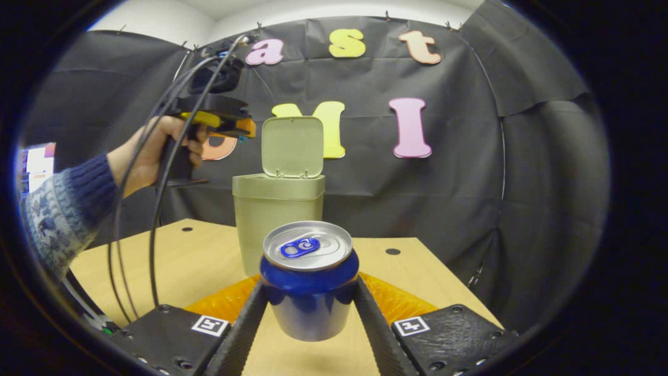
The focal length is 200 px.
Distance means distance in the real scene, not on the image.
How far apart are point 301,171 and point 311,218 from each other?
206 millimetres

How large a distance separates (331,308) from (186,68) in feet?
5.068

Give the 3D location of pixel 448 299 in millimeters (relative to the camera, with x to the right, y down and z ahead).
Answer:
(282, 296, 345)

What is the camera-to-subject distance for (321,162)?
0.561 metres

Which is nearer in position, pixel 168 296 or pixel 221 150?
pixel 168 296

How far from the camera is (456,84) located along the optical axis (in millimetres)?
684

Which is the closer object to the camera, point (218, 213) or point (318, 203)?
point (318, 203)

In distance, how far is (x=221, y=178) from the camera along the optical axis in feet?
2.808

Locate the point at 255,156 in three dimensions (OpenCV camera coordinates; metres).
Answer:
(-0.364, -0.168, 0.871)

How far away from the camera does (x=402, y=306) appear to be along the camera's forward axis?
0.277 ft

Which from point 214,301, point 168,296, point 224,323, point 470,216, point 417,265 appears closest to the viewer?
point 224,323

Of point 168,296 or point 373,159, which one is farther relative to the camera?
point 373,159

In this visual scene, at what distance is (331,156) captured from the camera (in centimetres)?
85.0

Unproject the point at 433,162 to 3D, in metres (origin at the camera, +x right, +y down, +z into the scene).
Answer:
(0.421, -0.118, 0.758)

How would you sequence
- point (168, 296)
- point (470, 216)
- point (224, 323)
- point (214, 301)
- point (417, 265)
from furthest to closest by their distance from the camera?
point (470, 216) → point (417, 265) → point (168, 296) → point (214, 301) → point (224, 323)

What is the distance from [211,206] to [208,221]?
0.100 metres

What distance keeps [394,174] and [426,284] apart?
1.661 feet

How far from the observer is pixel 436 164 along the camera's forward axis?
756 mm

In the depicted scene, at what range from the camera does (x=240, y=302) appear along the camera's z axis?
8.4 cm

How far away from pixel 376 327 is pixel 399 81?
97.9 centimetres

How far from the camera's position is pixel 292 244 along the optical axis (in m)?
0.108

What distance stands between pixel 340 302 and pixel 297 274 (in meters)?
0.038

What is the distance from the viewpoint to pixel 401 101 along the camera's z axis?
0.760m
